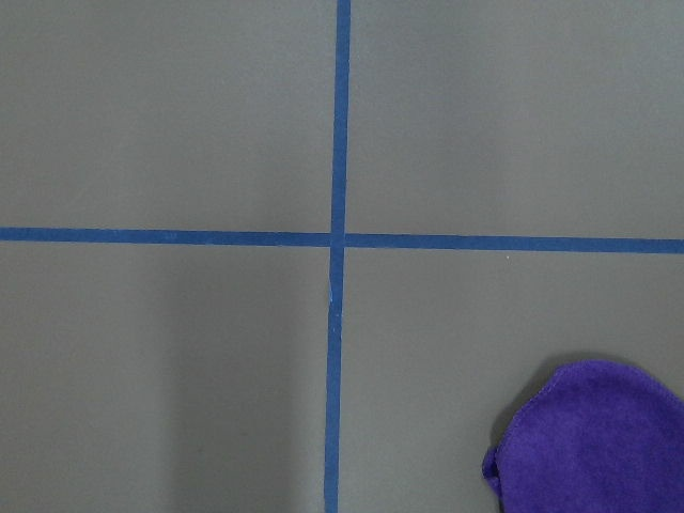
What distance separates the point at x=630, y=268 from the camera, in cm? Roughly 35.1 centimeters from the viewpoint.
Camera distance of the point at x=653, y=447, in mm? Around 339 millimeters.
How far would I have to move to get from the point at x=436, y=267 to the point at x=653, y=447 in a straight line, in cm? Somewhere around 19.3 centimeters.
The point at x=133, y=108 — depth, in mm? 363 millimeters.
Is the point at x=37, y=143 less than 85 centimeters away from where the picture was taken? Yes
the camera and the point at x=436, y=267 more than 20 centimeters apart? Yes
